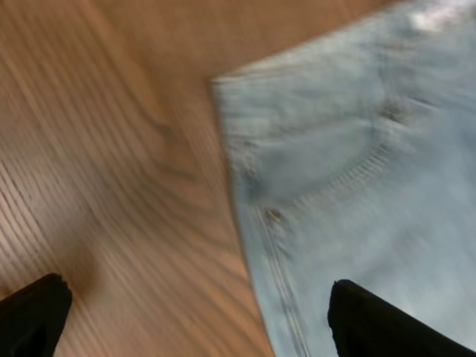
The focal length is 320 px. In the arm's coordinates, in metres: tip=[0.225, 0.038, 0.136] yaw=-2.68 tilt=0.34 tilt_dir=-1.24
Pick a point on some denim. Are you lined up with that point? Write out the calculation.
Denim: at (369, 117)
Going straight down, the gripper lands at: (189, 202)
Error right in the image: about 0.129 m
Error up in the image: about 0.062 m
Image right, in the arm's axes = (cos(yaw), sin(yaw)) = (cos(-2.68), sin(-2.68)) = (-0.895, -0.445)
Image up, in the arm's axes = (-sin(yaw), cos(yaw)) = (0.445, -0.895)
Move = error right * image right + error up * image up = 0.129 * (-0.895, -0.445) + 0.062 * (0.445, -0.895) = (-0.088, -0.113) m
Goal = tip + move = (0.225, 0.038) + (-0.088, -0.113) = (0.137, -0.075) m
Length of the move = sqrt((-0.088)^2 + (-0.113)^2) = 0.143 m
Lined up (within 0.02 m)? 0.143 >= 0.02, so no
